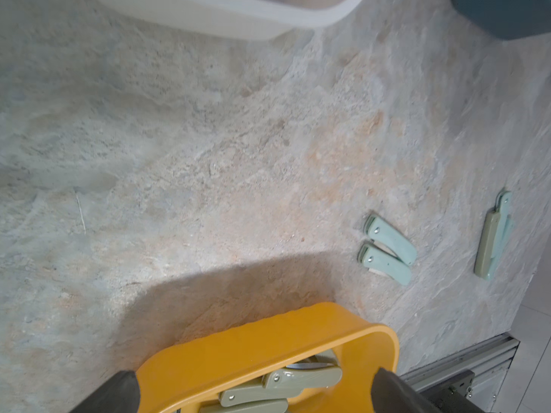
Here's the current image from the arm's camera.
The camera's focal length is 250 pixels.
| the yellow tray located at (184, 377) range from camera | 0.161 m |
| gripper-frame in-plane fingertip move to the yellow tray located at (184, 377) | 0.046 m left, 0.060 m down |
